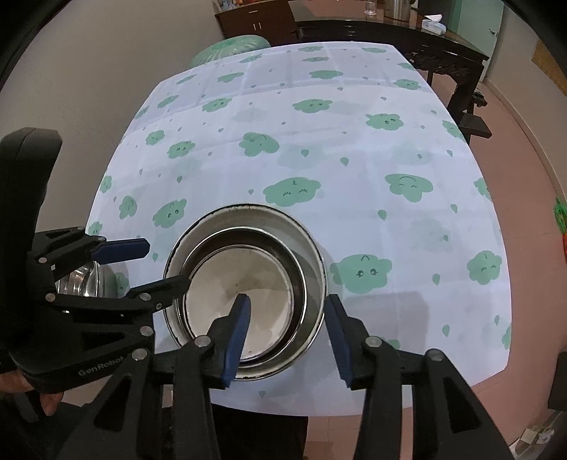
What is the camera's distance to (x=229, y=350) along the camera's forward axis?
0.250 feet

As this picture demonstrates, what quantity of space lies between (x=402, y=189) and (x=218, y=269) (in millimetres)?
241

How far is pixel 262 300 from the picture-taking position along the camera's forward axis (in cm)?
19.5

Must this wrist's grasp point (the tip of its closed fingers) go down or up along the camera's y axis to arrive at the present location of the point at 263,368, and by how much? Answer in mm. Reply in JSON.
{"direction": "down", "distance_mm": 65}

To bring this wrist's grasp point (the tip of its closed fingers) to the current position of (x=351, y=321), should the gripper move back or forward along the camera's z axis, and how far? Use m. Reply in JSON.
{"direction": "back", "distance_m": 0.037}

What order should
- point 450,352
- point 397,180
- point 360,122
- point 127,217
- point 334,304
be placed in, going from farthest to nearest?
point 127,217 > point 360,122 > point 397,180 > point 450,352 > point 334,304

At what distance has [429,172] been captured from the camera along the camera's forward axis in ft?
0.81

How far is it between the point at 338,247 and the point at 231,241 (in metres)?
0.12

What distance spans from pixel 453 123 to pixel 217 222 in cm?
43.0

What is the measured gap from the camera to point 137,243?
0.16 m

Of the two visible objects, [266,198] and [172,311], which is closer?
[172,311]

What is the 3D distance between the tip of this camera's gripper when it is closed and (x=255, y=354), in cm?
6.8

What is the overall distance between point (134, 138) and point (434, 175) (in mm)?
638

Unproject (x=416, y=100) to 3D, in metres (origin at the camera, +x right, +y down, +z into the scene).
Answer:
(0.251, -0.274, 0.292)

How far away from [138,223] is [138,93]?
938 mm

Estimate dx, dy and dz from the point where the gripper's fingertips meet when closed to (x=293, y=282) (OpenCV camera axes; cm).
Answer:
(0.5, -0.4, 5.1)

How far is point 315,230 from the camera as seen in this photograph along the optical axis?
25.1cm

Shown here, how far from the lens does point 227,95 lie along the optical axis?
1.236ft

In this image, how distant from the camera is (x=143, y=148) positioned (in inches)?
14.88

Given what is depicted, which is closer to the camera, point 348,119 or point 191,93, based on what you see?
point 348,119

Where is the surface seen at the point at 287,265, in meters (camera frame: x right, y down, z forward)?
(0.002, 0.018, 0.186)

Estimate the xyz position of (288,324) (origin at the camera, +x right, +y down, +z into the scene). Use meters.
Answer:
(0.003, 0.065, 0.167)

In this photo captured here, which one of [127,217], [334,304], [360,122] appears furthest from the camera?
[127,217]

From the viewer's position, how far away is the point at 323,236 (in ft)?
0.81

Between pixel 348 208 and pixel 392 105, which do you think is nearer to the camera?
pixel 348 208

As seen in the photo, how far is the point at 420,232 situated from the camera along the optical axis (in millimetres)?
226
